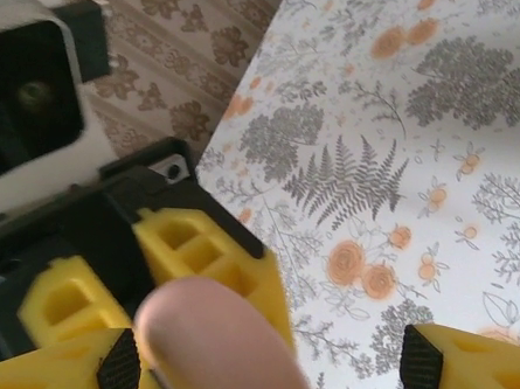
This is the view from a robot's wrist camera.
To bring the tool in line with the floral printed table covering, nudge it right.
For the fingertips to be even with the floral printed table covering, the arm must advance 0.340 m.
